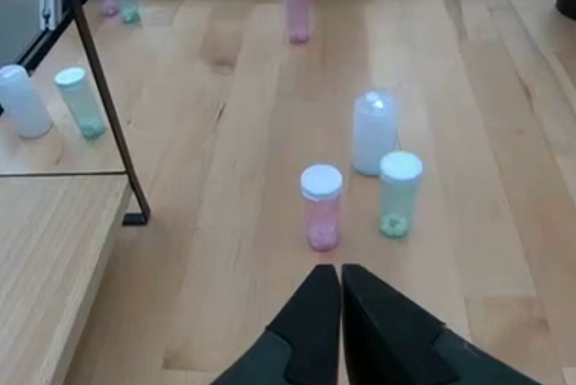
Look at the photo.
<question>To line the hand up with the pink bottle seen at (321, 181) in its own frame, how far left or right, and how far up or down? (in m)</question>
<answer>0.01 right; 0.04 down</answer>
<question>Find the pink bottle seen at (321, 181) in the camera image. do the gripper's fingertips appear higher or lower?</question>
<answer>Lower</answer>
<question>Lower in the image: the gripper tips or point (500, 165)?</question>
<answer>The gripper tips</answer>
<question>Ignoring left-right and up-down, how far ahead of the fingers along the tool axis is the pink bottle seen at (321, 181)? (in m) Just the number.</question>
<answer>0.20</answer>
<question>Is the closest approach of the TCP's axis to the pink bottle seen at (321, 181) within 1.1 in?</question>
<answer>No</answer>
